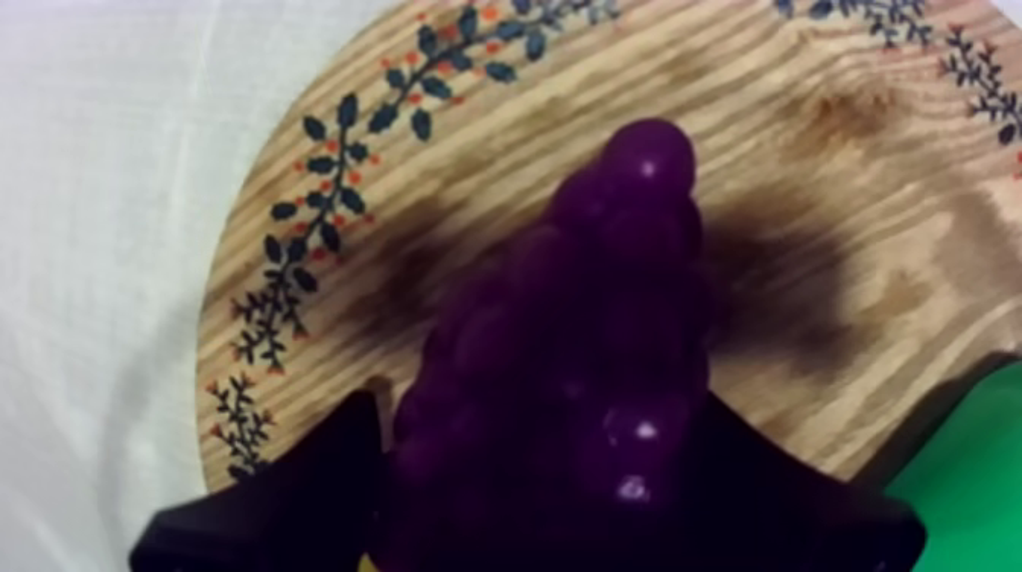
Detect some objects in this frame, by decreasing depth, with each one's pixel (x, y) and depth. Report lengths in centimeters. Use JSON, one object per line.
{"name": "round wooden board", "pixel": [860, 190], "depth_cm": 13.6}
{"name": "green object", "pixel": [964, 484], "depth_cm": 10.6}

